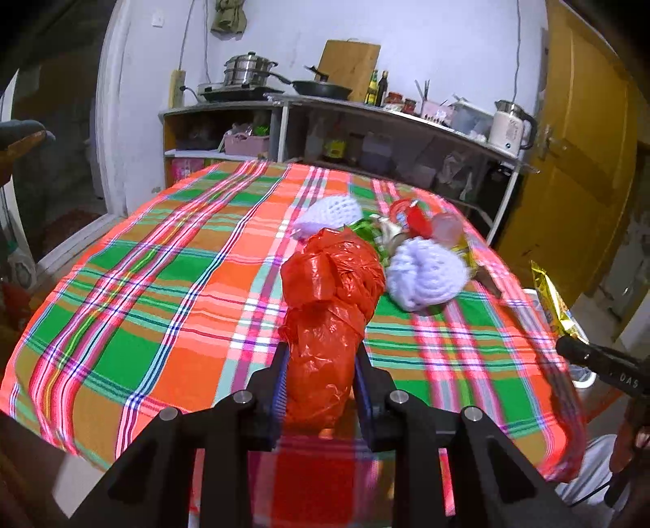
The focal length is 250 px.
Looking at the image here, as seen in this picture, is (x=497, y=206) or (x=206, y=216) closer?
(x=206, y=216)

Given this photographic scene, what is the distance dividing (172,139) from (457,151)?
149.8 centimetres

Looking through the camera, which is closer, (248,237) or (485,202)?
(248,237)

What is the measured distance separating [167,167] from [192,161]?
183 mm

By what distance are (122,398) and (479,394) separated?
0.814ft

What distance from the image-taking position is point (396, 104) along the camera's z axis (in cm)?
96.2

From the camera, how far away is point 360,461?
11.0 cm

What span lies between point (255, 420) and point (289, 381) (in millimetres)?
29

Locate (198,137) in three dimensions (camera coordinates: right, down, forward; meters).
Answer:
(-0.674, -0.799, 1.063)

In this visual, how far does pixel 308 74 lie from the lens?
3.446 ft

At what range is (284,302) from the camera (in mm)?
198

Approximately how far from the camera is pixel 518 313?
24.1 centimetres

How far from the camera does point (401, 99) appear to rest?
1.006 metres

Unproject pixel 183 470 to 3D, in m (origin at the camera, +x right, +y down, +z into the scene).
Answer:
(-0.039, 0.052, 0.047)

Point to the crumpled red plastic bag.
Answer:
(330, 297)

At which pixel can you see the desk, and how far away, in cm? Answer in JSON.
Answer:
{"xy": [134, 284], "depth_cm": 18.1}

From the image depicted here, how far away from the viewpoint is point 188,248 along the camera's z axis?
0.238 metres

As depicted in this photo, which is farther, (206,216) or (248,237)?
(206,216)

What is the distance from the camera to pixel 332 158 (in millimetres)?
1218
